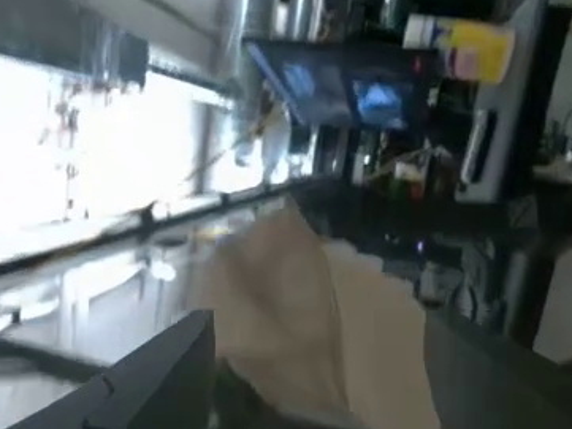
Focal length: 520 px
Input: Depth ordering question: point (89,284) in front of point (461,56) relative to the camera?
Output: no
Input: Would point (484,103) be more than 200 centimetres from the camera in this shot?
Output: no
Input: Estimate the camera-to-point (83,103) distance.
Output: 314.7 centimetres
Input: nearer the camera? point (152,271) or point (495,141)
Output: point (495,141)
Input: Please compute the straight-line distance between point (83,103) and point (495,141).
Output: 273.6 centimetres
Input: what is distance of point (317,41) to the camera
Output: 100.7 centimetres
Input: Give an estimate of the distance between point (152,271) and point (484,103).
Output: 362.2 centimetres
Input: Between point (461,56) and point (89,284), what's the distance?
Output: 310.8 centimetres
